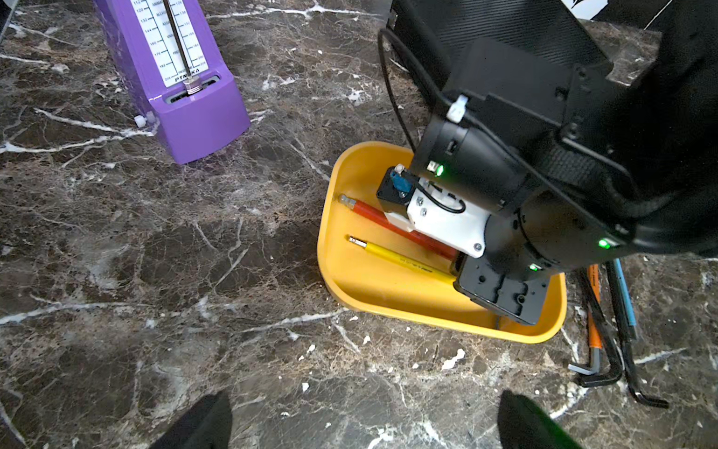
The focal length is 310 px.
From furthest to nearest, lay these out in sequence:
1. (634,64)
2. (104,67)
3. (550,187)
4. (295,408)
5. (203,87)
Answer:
(634,64) → (104,67) → (203,87) → (295,408) → (550,187)

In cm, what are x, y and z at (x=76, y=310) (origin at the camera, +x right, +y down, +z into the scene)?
(-24.1, 6.9, 27.5)

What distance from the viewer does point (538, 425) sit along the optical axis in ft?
0.244

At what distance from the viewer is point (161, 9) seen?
25.1 centimetres

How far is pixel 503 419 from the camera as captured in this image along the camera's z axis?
91 mm

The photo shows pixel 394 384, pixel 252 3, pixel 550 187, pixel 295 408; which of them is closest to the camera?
pixel 550 187

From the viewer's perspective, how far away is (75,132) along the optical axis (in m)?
0.338

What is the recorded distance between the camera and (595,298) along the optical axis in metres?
0.352

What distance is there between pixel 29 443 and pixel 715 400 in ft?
2.199

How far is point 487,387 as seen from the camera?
30.7 centimetres

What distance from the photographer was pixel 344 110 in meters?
0.413

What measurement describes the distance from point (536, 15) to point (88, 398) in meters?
0.683

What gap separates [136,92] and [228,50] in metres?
0.148

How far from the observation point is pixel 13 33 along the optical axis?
0.370m

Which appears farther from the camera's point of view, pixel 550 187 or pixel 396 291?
pixel 396 291

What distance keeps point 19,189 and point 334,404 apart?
1.147 feet

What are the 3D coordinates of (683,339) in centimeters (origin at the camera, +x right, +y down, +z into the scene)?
(40.3, 13.4, 37.2)

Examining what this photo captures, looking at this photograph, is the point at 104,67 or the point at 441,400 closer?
the point at 441,400

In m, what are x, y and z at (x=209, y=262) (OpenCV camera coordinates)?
(-0.145, 0.035, 0.309)

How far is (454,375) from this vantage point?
12.04 inches

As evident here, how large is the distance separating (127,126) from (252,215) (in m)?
0.167

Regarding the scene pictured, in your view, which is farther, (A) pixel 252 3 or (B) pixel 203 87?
(A) pixel 252 3

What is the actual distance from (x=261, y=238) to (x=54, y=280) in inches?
6.88
